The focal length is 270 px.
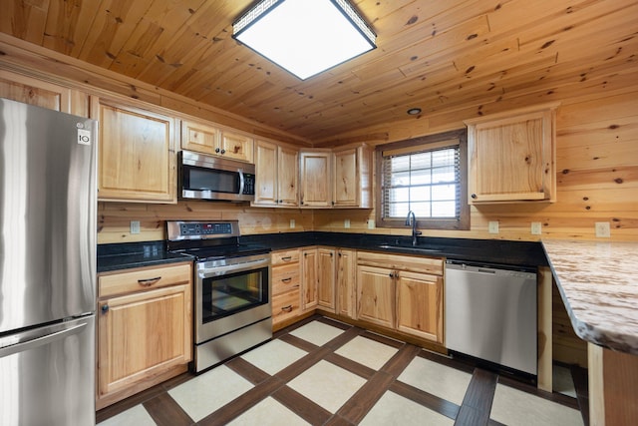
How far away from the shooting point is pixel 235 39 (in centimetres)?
164

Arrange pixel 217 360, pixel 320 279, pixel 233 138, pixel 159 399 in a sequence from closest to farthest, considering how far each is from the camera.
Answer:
pixel 159 399, pixel 217 360, pixel 233 138, pixel 320 279

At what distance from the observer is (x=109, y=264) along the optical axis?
176cm

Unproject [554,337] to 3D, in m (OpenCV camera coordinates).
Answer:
(2.03, 1.07, 2.31)

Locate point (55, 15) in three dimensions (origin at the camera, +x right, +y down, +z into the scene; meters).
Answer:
(-1.54, -1.15, 1.56)

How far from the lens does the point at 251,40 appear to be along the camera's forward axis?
1.64 meters

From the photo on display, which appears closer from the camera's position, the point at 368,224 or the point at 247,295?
the point at 247,295

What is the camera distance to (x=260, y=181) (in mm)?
2957

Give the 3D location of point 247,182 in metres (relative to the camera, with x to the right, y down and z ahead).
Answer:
(-0.74, -0.32, 2.77)

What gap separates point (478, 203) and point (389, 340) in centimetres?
158

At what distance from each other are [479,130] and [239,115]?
2.46 m

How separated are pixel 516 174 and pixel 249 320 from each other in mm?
2663

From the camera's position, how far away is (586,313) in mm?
547

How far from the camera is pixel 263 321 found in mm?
2580

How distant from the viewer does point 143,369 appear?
6.05ft

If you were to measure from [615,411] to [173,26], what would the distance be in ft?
8.06

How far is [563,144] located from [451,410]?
2314 mm

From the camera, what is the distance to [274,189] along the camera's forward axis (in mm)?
3115

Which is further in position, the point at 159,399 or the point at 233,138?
the point at 233,138

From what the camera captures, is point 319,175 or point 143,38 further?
point 319,175

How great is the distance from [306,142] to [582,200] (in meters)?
3.09

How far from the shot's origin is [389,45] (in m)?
1.79

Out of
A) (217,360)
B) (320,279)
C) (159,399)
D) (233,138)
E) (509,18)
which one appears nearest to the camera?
(509,18)
